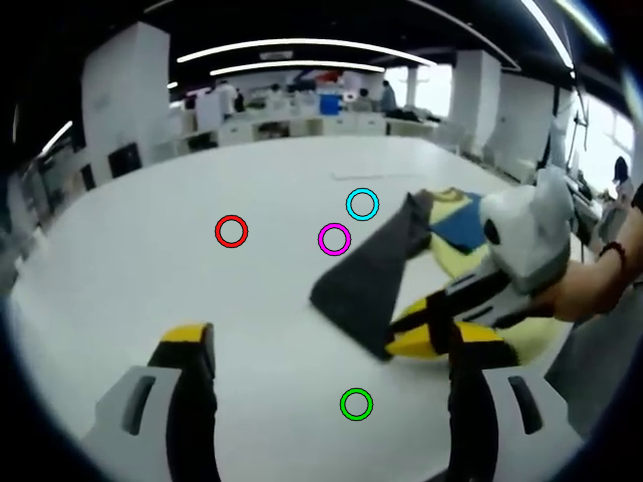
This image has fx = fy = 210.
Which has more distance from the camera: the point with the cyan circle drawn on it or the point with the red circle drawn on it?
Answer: The point with the cyan circle drawn on it
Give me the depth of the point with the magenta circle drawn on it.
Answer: 32.8 cm
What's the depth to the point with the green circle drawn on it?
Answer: 13.9 cm
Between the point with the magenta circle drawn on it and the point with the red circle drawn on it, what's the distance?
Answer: 17.7 cm
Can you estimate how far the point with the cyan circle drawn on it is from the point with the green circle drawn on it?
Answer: 35.5 cm
